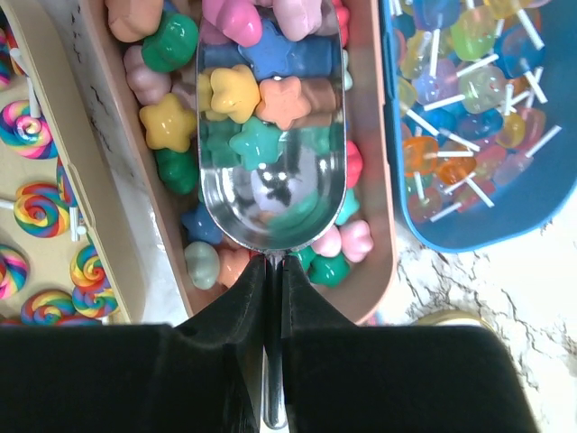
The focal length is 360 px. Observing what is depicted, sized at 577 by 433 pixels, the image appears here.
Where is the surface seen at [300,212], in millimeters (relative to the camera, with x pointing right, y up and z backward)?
(4, 2, -143)

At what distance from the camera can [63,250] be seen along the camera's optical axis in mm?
173

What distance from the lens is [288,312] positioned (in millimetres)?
87

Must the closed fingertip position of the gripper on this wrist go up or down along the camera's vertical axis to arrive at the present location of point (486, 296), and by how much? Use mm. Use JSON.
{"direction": "down", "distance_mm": 36}

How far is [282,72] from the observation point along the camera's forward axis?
0.146 m

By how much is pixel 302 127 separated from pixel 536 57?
125 mm

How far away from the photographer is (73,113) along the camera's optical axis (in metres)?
0.139

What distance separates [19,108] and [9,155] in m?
0.023

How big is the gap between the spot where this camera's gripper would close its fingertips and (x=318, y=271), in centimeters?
5.3

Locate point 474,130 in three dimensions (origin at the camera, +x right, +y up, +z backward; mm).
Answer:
(96, 46, -183)

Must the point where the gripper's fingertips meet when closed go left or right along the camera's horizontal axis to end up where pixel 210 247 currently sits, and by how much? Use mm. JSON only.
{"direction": "left", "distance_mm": 34}

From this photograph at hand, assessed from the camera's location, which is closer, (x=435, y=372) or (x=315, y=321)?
(x=435, y=372)

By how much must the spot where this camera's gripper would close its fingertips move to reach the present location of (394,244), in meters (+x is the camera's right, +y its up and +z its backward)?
(0.055, 0.007, -0.018)

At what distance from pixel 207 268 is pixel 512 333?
0.794ft

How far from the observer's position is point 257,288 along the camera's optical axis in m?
0.106

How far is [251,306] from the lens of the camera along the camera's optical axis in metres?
0.091

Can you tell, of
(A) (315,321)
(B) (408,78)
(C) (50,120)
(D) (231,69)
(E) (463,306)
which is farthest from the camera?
(E) (463,306)

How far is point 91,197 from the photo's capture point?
0.139 meters

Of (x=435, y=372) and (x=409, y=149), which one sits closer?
(x=435, y=372)

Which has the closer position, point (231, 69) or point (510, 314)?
point (231, 69)

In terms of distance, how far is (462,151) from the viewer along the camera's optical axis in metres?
0.187

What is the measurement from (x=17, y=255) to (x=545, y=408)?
16.31 inches

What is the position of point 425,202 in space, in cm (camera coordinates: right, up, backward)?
(7.4, 0.9, -19.2)

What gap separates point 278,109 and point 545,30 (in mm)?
140

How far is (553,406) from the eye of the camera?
0.313m

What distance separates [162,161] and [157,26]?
52 mm

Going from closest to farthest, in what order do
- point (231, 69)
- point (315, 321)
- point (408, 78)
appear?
point (315, 321), point (231, 69), point (408, 78)
